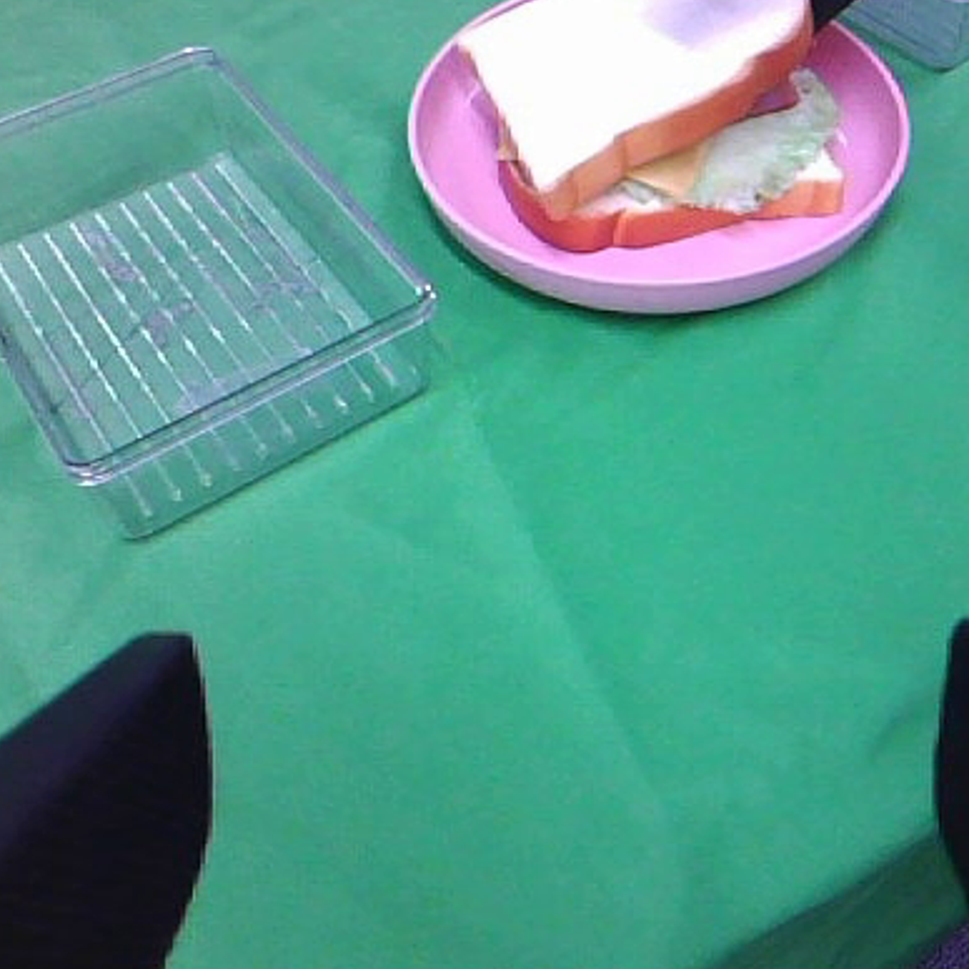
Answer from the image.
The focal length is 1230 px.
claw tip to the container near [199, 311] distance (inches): 16.0
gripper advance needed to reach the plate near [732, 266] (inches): 14.8
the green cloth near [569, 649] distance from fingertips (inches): 11.0
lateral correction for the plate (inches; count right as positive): 2.8
